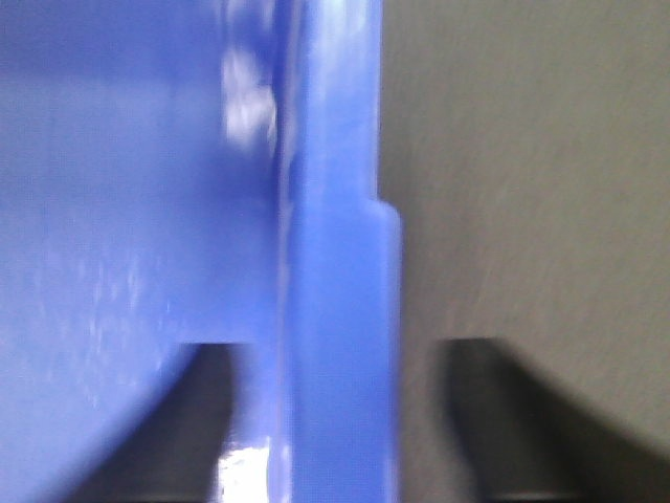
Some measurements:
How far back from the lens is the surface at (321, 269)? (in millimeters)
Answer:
120 mm
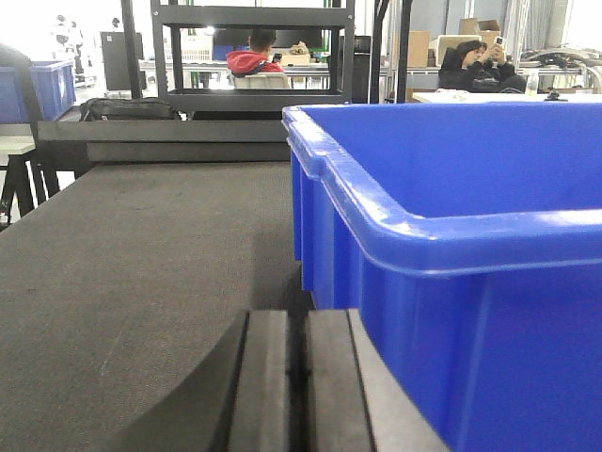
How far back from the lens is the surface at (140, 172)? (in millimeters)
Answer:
879 mm
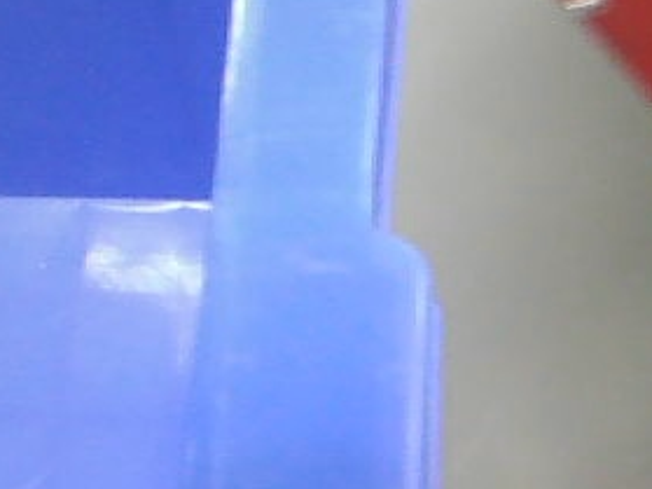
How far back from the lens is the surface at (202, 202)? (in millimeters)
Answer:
316 mm
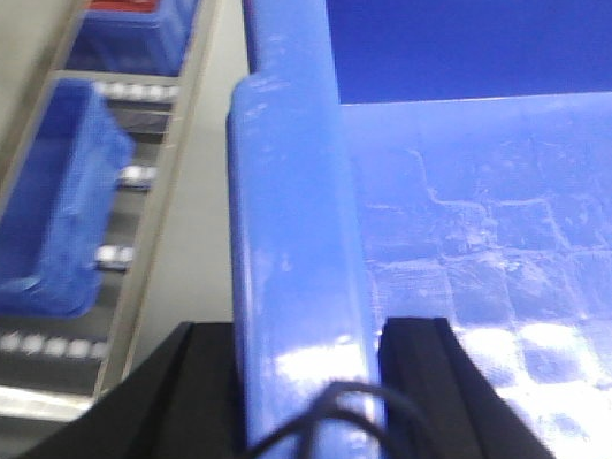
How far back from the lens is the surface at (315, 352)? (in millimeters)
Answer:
91 mm
